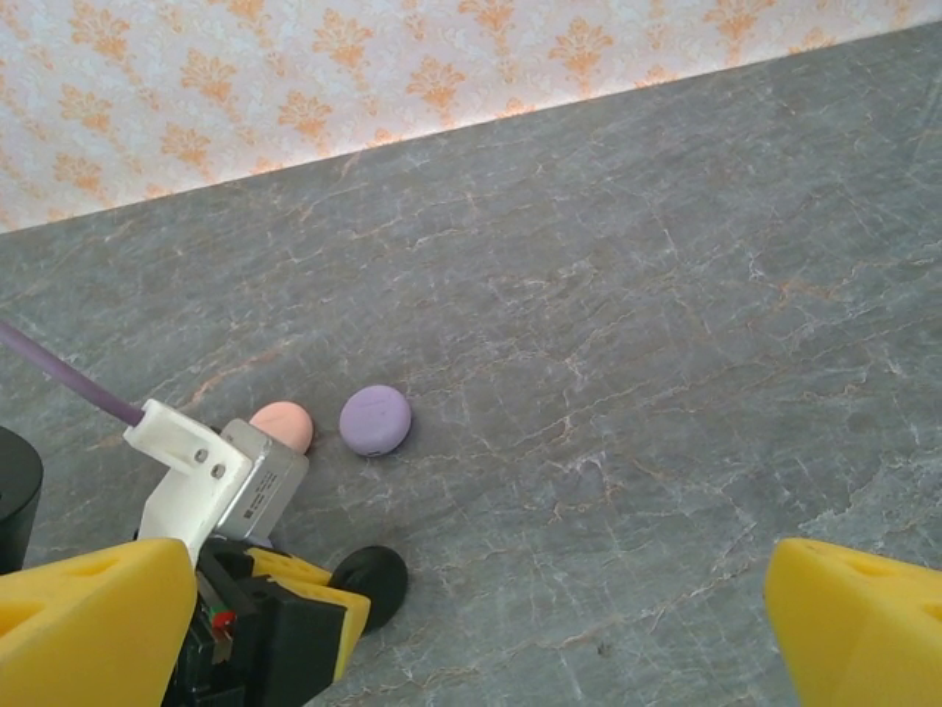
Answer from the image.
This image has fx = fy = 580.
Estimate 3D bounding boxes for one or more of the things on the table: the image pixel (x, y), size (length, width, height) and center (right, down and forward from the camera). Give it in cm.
purple round macaron: [376, 420]; [4.6, 4.6, 2.0]; [-6.3, 4.8, 39.0] cm

